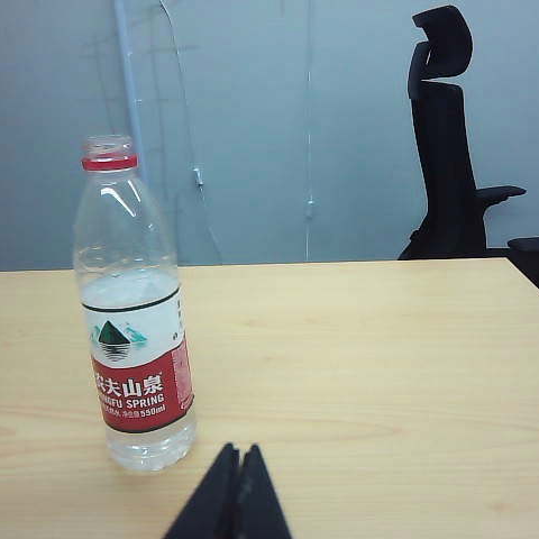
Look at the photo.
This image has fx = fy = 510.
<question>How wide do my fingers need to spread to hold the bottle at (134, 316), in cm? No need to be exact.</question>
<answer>6 cm</answer>
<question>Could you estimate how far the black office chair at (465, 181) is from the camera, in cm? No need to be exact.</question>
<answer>120 cm</answer>
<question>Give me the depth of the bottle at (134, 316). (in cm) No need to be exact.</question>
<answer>31 cm</answer>
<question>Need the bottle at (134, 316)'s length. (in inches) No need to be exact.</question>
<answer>9 in</answer>
